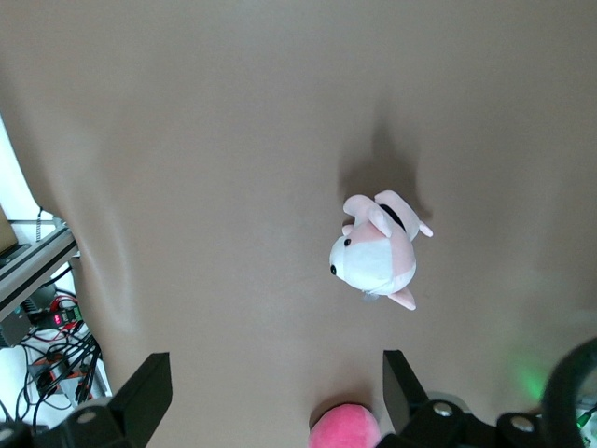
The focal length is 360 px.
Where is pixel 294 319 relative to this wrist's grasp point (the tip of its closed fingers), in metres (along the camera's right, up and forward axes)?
(-0.002, -0.121, 0.531)

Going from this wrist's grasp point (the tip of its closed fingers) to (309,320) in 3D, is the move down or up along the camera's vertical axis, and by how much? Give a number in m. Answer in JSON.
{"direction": "down", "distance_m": 0.123}

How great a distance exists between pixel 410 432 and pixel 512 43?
0.555 metres

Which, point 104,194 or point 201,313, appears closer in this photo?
point 104,194

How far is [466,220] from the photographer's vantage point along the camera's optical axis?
23.54 inches

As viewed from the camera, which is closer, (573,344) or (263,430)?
(573,344)

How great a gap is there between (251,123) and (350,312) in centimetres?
38.6

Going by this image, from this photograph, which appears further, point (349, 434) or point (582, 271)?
point (349, 434)

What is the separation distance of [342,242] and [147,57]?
37.3 cm

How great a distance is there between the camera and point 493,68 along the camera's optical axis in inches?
19.54

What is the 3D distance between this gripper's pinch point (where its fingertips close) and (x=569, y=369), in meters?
0.141

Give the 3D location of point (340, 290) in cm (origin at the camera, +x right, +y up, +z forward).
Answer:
(7.4, -12.0, 66.3)

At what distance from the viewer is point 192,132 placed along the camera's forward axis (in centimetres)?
54.6

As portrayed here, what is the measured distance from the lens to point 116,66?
0.507 m

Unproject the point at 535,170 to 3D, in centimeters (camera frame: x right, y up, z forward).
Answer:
(36.7, 8.6, 55.8)

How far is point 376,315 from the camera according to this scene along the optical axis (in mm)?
683

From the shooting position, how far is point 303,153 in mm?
557

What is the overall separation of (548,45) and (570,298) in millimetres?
443

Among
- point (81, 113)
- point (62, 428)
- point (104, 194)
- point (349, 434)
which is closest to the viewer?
point (62, 428)

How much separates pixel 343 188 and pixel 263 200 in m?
0.132

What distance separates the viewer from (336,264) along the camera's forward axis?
479 millimetres

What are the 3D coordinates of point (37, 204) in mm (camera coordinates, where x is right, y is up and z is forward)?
(-446, 35, 607)

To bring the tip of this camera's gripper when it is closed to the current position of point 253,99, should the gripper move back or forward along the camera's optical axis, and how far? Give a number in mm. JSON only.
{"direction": "forward", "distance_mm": 359}

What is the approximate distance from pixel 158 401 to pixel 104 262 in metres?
0.599

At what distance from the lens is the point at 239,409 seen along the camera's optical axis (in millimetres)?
812

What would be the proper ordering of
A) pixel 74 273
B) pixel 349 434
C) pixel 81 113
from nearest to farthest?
pixel 81 113, pixel 74 273, pixel 349 434

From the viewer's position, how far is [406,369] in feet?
0.427
